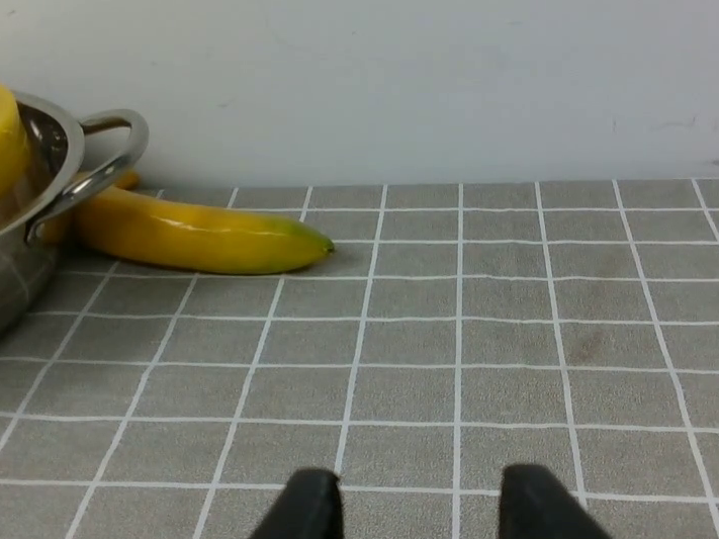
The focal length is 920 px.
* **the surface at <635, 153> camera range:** 57.2 centimeters
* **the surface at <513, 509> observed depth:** 10.5 centimeters
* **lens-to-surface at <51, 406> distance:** 40.8 centimeters
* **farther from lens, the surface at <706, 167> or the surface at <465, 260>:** the surface at <706, 167>
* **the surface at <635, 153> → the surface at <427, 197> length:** 13.4 centimeters
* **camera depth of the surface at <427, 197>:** 56.6 centimeters
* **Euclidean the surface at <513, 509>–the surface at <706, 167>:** 52.0 centimeters
